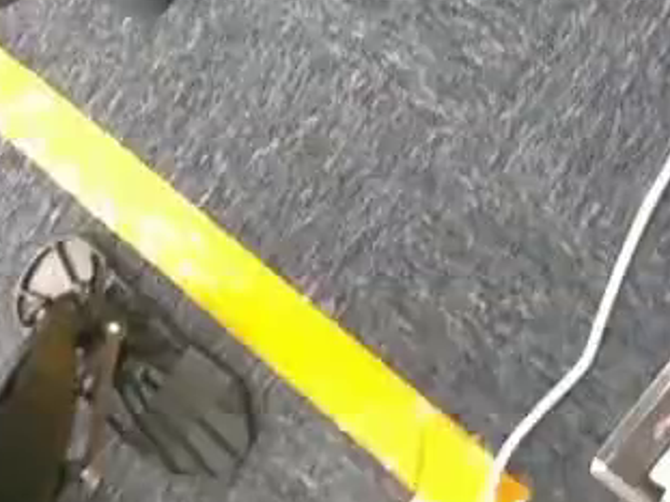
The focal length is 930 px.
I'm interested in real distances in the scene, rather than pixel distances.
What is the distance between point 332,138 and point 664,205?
286mm

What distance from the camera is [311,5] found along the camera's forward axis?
0.81 meters

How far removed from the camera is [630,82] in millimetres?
770

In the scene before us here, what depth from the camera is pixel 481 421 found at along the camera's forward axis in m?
0.82

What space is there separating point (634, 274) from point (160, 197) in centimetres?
42.8

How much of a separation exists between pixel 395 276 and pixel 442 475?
18.6cm

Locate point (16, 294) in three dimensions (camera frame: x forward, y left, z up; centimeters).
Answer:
(90.0, 31.4, -4.2)

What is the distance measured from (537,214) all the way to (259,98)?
0.869ft

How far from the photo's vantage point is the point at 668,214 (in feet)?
2.53

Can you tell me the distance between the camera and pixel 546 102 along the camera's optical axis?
30.83 inches

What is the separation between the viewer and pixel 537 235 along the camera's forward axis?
794 mm

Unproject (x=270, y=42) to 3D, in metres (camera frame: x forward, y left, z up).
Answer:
(0.820, 0.059, 0.188)

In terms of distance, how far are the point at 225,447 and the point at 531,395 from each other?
0.946 ft

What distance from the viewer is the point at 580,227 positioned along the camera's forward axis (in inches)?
30.98

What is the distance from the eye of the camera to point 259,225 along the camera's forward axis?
0.83 metres

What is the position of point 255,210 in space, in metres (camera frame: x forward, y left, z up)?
(0.834, 0.073, 0.038)

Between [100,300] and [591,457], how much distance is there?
1.540 feet

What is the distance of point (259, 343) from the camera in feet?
2.82
